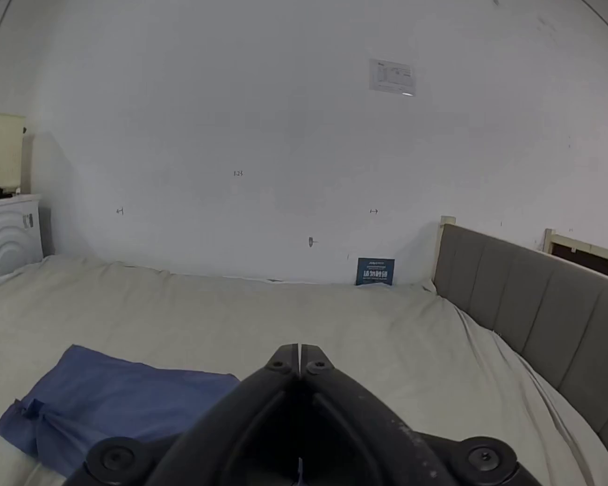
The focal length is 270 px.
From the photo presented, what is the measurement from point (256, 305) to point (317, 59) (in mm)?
1076

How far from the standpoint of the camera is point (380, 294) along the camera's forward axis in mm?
1036

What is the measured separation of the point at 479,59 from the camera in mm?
980

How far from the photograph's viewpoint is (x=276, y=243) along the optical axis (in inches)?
46.53

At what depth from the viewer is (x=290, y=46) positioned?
39.16 inches

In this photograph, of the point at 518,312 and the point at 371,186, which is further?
the point at 371,186

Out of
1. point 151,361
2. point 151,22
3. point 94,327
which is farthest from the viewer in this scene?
point 151,22

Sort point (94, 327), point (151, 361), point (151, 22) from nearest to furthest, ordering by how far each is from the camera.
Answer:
point (151, 361) → point (94, 327) → point (151, 22)

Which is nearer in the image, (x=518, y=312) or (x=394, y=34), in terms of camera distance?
(x=518, y=312)

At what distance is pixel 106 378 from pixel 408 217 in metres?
1.239

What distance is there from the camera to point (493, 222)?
3.819 feet

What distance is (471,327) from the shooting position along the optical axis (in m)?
0.686

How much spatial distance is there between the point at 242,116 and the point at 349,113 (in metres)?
0.477

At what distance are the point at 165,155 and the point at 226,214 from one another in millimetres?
419

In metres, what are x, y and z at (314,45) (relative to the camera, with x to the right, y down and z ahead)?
(0.049, -0.904, 0.994)

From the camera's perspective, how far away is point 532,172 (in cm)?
110.2

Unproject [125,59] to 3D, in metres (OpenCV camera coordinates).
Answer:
(-0.960, -0.971, 0.976)

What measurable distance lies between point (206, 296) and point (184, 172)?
588 millimetres

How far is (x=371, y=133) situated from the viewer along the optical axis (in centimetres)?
108.4

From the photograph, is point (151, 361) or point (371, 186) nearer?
point (151, 361)

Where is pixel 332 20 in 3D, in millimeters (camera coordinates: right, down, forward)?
(133, -1054, 962)

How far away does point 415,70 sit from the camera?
39.94 inches

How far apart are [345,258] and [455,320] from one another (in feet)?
1.851
